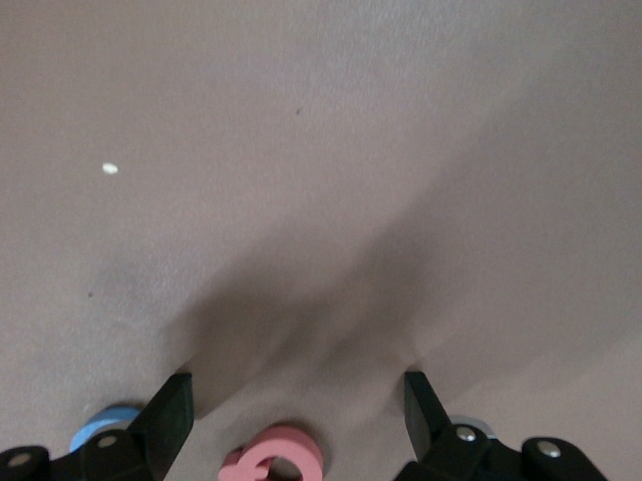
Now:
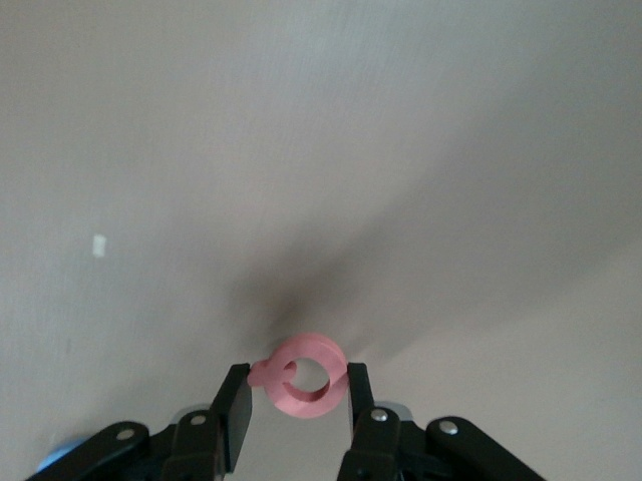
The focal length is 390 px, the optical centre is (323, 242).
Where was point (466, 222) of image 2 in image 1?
[570, 85]
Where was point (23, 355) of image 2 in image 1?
[44, 309]
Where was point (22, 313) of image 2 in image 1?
[37, 259]
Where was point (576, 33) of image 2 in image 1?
out of view
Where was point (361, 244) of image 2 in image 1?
[429, 130]
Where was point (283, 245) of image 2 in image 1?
[328, 142]
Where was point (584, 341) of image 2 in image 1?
out of view
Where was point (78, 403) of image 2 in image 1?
[109, 364]
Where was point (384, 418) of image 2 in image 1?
on the gripper
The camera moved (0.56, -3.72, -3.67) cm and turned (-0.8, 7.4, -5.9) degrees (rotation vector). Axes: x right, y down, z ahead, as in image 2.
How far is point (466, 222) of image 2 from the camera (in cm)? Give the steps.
In image 1: (570, 85)
Lens distortion: small
Corrected for the turn = (570, 85) rotated by (0.8, -7.4, 5.9) degrees = (519, 112)
Disparity in y = 112 − 222 = -110 px
Pixels from centre = 112 − 242 = -130 px
Depth = (focal length × move down − pixels from centre × move ahead) / disparity = (390 × (-3.72) − (-130) × (-3.67)) / (-110) = (-1450.8 − 477.1) / (-110) = -1927.9 / (-110) = 17.5 cm
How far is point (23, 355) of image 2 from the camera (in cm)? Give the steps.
In image 1: (44, 309)
Lens distortion: small
Corrected for the turn = (44, 309) rotated by (0.8, -7.4, 5.9) degrees = (-46, 276)
Disparity in y = 276 − 355 = -79 px
Pixels from centre = 276 − 242 = 34 px
Depth = (focal length × move down − pixels from centre × move ahead) / disparity = (390 × (-3.72) − 34 × (-3.67)) / (-79) = (-1450.8 − (-124.78)) / (-79) = -1326.02 / (-79) = 16.8 cm
